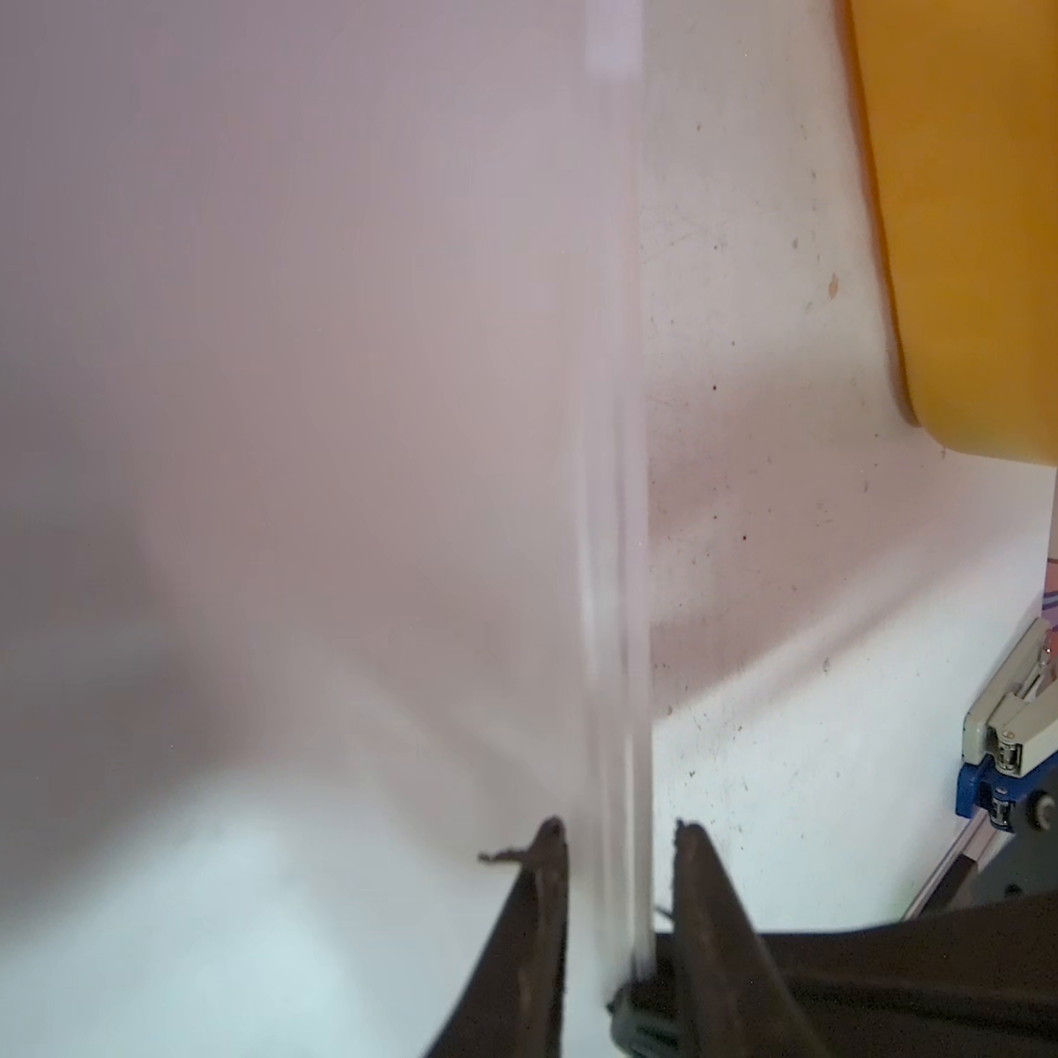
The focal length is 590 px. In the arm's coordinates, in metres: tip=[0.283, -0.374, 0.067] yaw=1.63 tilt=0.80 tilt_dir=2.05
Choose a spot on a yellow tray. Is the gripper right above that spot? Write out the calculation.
Yellow tray: pixel (987, 78)
Where the gripper would land: (468, 735)
Gap right in the picture ≈ 0.143 m
Gap up in the picture ≈ 0.151 m
Picture right, in the arm's axes = (cos(yaw), sin(yaw)) = (cos(1.63), sin(1.63)) = (-0.059, 0.998)
Picture up, in the arm's axes = (-sin(yaw), cos(yaw)) = (-0.998, -0.059)
Move = gap right * picture right + gap up * picture up = 0.143 * (-0.059, 0.998) + 0.151 * (-0.998, -0.059) = (-0.159, 0.134) m
New position = tip + move = (0.283, -0.374) + (-0.159, 0.134) = (0.124, -0.240) m
Length of the move = sqrt((-0.159)^2 + 0.134^2) = 0.208 m
Lined up (within 0.02 m)? 0.208 >= 0.02, so no
